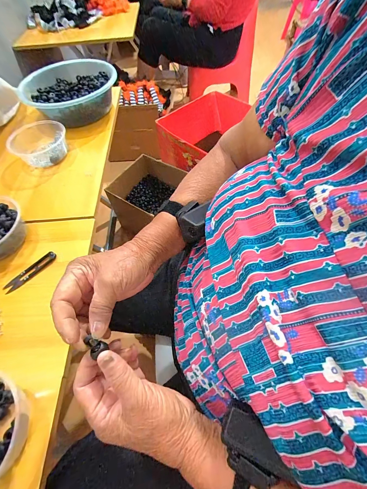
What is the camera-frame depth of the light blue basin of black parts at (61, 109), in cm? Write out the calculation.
Edges: (17, 93), (111, 93)
Real size across the view: about 28.4 cm
Size in pixels = 111 - 17 = 94 px
Focal length: about 230 px
Distance from the camera = focal length * real size / size in pixels = 230 * 28.4 / 94 = 69.5 cm
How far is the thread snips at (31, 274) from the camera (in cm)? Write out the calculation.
Edges: (4, 290), (55, 253)
Real size across the view: about 11.7 cm
Size in pixels = sqrt((55 - 4)^2 + (290 - 253)^2) = 63 px
Distance from the camera = focal length * real size / size in pixels = 230 * 11.7 / 63 = 42.7 cm
